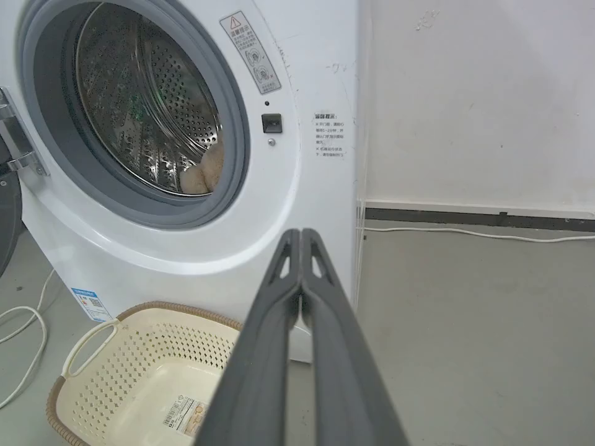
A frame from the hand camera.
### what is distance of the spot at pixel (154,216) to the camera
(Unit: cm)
47.9 cm.

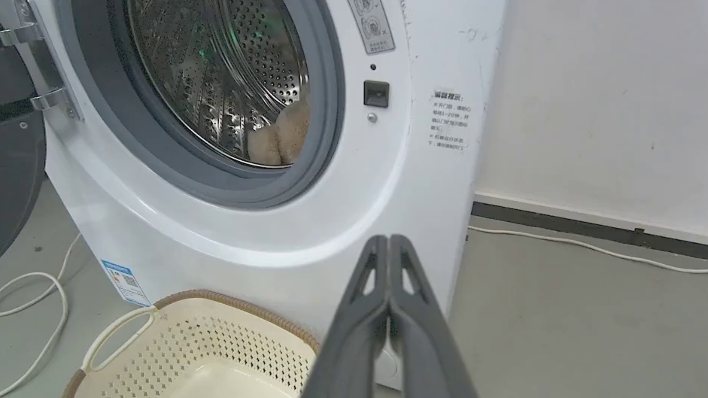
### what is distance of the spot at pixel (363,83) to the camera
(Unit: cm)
32.8 cm.

